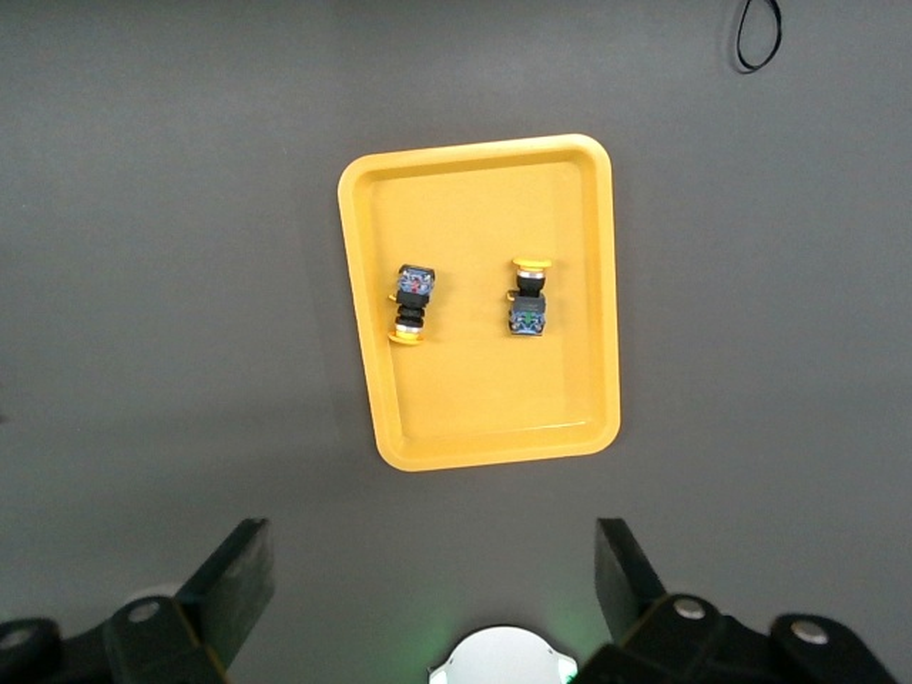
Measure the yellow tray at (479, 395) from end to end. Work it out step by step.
Physical span ≈ 33.2 cm
Edge pixels: (470, 144), (503, 462)
Span in the image = sqrt((503 - 470)^2 + (462 - 144)^2) = 320 px
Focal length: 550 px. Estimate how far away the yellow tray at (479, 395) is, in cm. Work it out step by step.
Depth = focal length * physical span / span in the image = 550 * 33.2 / 320 = 57.1 cm
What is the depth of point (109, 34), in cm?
52.1
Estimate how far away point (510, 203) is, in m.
0.56
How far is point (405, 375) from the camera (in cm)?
60.4
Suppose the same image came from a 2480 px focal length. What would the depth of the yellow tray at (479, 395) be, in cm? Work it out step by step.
Depth = focal length * physical span / span in the image = 2480 * 33.2 / 320 = 257.3 cm
